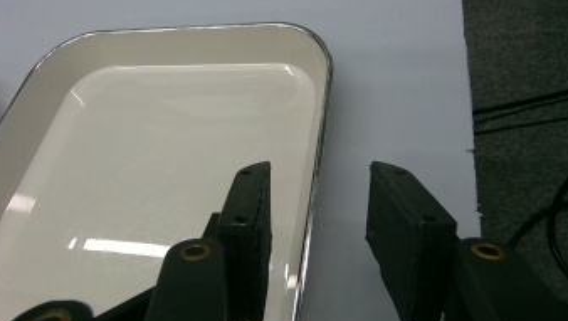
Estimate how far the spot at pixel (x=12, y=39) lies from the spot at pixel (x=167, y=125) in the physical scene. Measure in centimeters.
They're about 14.6 centimeters apart.
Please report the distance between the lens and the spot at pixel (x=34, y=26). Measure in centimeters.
23.5 centimeters or so.
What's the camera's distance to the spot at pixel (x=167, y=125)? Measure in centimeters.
Somewhere near 17.2 centimeters.
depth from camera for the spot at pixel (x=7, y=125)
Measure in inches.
Its depth is about 6.7 inches.
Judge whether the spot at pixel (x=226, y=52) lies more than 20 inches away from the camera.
no
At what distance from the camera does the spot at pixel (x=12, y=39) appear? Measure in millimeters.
Its depth is about 234 millimeters.
